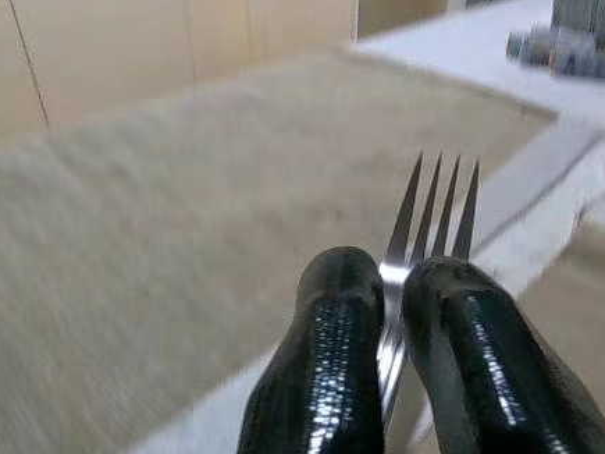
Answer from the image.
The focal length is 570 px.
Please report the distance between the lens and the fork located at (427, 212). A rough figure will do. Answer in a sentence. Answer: The camera is 198 millimetres from the fork located at (427, 212).
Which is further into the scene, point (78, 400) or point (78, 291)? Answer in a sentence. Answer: Point (78, 291) is the more distant one.
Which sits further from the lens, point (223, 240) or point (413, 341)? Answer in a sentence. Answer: Point (223, 240) is the more distant one.
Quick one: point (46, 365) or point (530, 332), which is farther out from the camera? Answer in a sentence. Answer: My answer is point (46, 365).
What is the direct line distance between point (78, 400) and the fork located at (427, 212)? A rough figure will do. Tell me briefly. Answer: Looks like 125 millimetres.
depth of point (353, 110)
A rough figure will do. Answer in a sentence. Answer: I'd estimate 280 millimetres.
